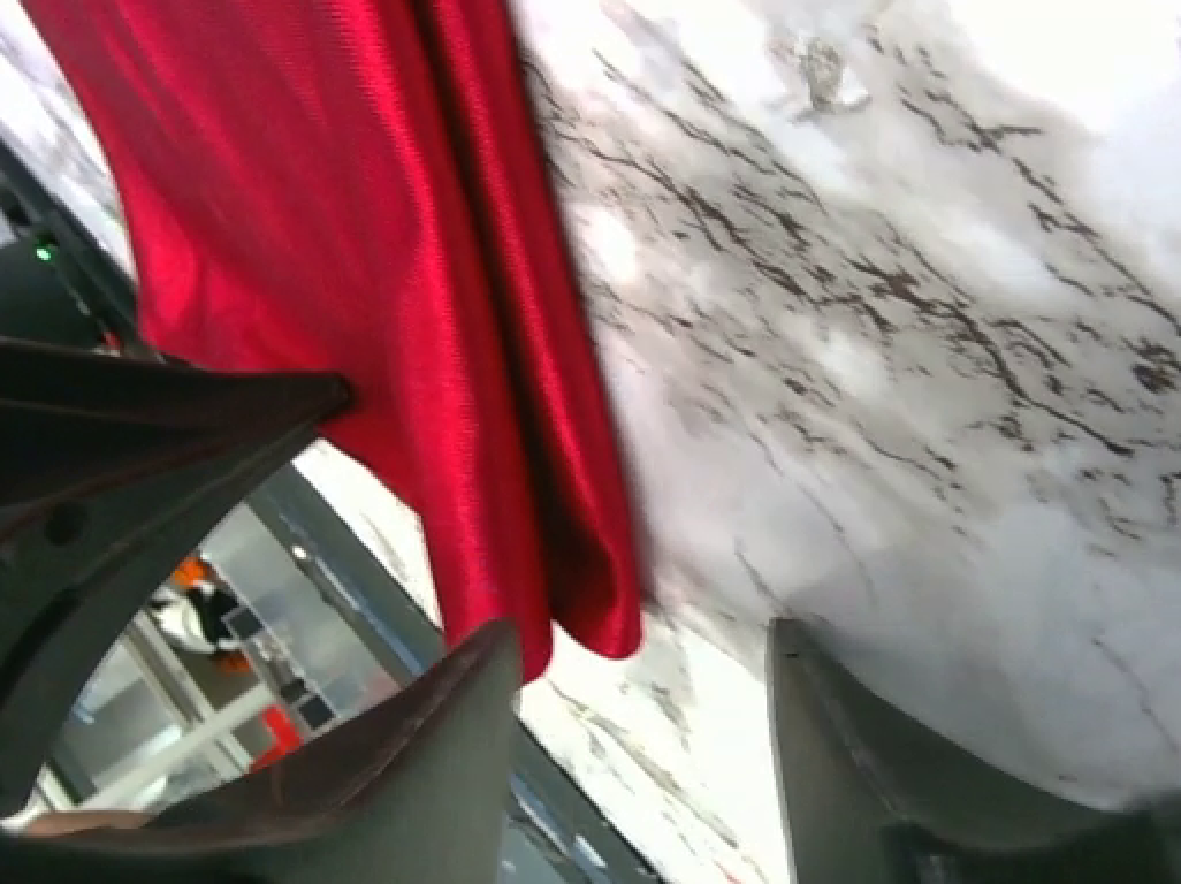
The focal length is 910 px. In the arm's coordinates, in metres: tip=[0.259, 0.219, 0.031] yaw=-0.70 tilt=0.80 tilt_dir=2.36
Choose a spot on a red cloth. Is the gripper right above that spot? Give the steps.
Red cloth: pixel (240, 61)
Going straight down, the gripper lands at: (718, 579)
Offset right in the picture: about -0.122 m
Offset up in the picture: about 0.058 m
Picture right, in the arm's axes = (cos(yaw), sin(yaw)) = (cos(-0.70), sin(-0.70)) = (0.765, -0.644)
Picture up, in the arm's axes = (-sin(yaw), cos(yaw)) = (0.644, 0.765)
Move = offset right * picture right + offset up * picture up = -0.122 * (0.765, -0.644) + 0.058 * (0.644, 0.765) = (-0.056, 0.123) m
New position = tip + move = (0.259, 0.219) + (-0.056, 0.123) = (0.203, 0.342) m
Length of the move = sqrt((-0.056)^2 + 0.123^2) = 0.135 m
Lined up (within 0.02 m)? 0.135 >= 0.02, so no
